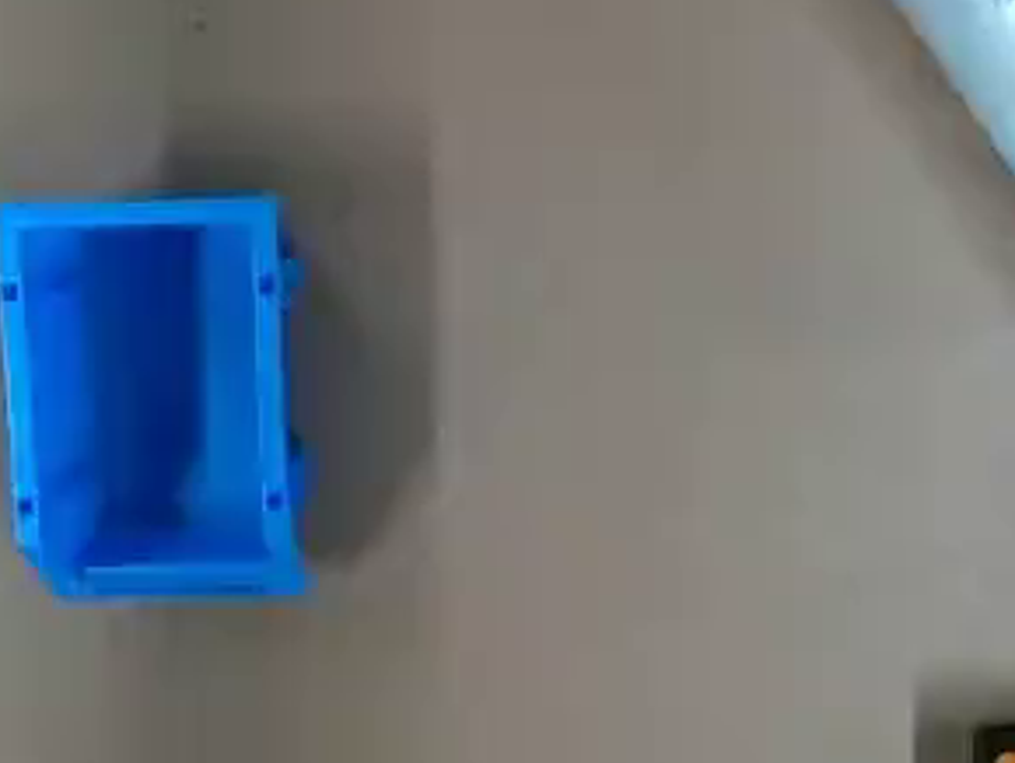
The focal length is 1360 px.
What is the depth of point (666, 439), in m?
0.627
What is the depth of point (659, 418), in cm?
62.5
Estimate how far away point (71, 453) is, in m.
0.586
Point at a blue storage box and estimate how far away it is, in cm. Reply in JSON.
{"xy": [141, 313], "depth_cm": 61.8}
